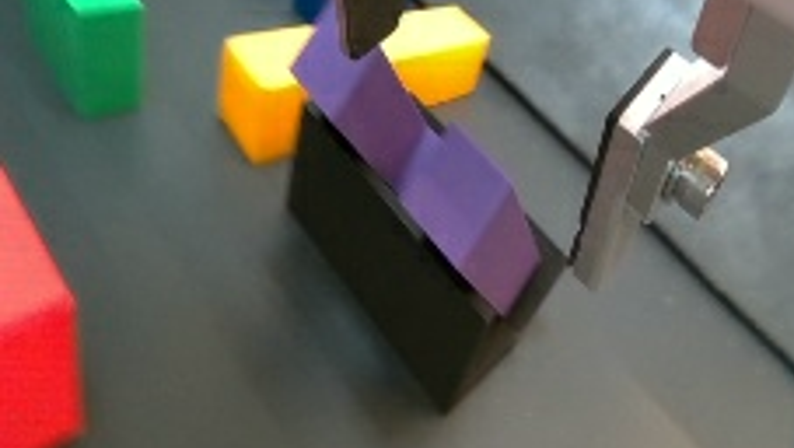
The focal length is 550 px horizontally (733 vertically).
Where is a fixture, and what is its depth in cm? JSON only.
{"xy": [397, 288], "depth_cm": 24.5}
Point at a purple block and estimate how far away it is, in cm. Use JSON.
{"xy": [438, 183], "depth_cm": 19.9}
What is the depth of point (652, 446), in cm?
27.9
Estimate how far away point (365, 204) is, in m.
0.245
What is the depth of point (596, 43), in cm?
44.3
